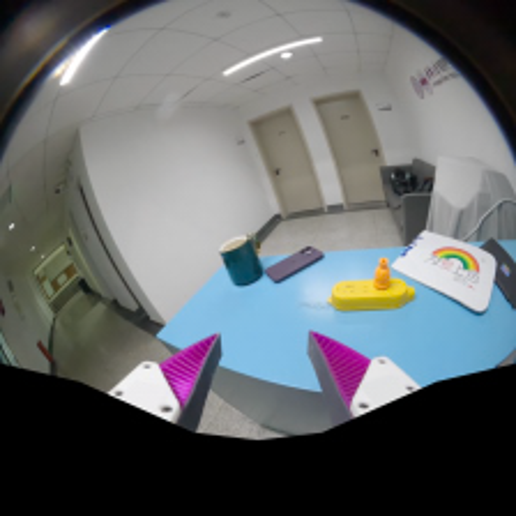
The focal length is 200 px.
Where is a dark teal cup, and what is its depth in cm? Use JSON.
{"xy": [240, 261], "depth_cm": 52.7}
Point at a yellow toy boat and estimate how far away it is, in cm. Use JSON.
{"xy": [369, 291], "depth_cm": 32.9}
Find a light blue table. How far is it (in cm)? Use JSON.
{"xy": [277, 319], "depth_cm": 40.3}
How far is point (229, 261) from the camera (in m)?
0.531
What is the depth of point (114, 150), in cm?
136.9
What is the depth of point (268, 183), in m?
3.626
